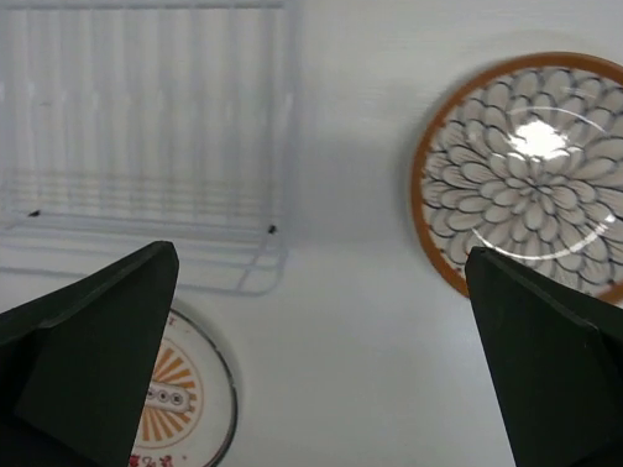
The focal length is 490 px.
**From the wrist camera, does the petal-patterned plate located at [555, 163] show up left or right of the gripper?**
right

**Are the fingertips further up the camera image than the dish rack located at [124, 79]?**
no

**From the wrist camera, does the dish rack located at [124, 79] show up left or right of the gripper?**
left

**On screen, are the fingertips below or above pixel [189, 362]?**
above

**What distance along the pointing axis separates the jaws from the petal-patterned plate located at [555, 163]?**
0.186 meters

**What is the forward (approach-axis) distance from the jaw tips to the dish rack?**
0.275 meters

